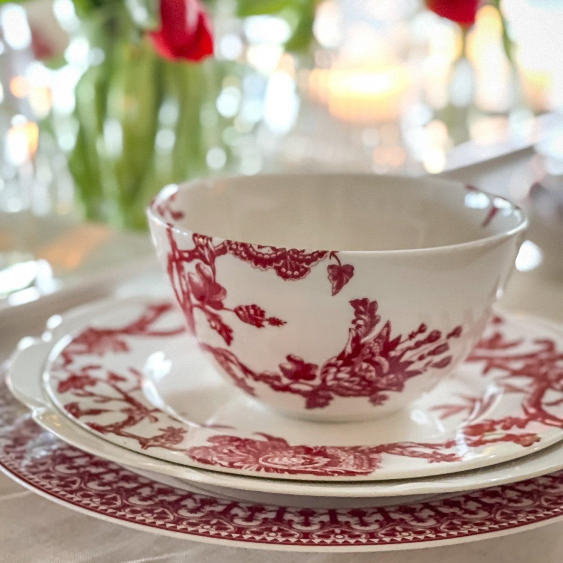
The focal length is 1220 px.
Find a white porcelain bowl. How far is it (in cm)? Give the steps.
Pixel: (339, 292)
Endpoints: (170, 278), (503, 286)
Apparent size = sqrt((503 - 170)^2 + (286 - 278)^2) = 333 px
Physical size: about 12.5 cm
Distance = focal length * physical size / apparent size = 1220 * 12.5 / 333 = 45.8 cm
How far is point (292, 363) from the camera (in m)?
0.45
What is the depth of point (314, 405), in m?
0.46
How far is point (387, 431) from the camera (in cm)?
45.8
